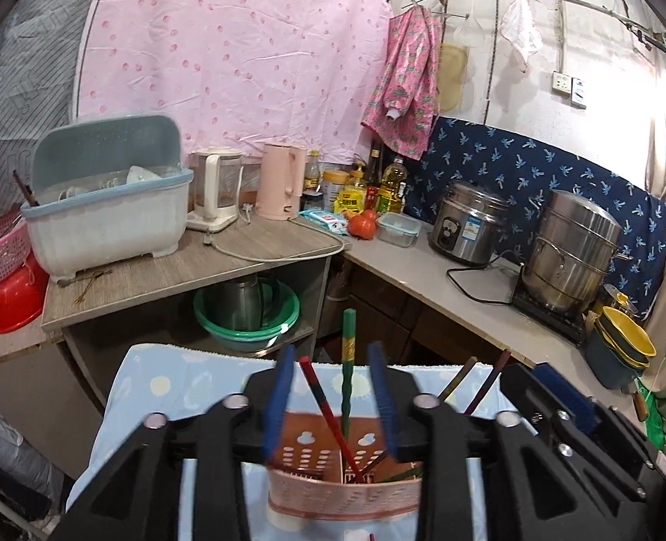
Question: So how far away from us is the point at [516, 193] in this picture? I need it in cm.
Answer: 91.1

Question: So how far away from us is the point at [472, 139] in this picture? I need it in cm.
Answer: 97.7

Question: Farther one, the point at [452, 342] or the point at [114, 145]?
Answer: point at [452, 342]

Question: Between the point at [516, 193] and the point at [341, 464], what's the distance? I need it in cm.
Answer: 112.3

Question: Quick one: the point at [341, 464] nearer the lens than the point at [360, 180]? Yes or no?
Answer: Yes.

Question: What depth would a depth sensor at the camera report for the point at [177, 151]? I need it in cm.
Answer: 55.8

